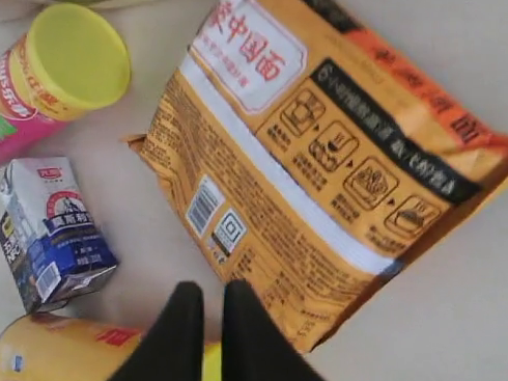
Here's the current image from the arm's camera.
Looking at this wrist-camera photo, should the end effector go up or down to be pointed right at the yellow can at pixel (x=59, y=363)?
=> down
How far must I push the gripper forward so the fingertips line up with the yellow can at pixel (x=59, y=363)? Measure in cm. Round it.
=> 16
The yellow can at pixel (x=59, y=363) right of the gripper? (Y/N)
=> N
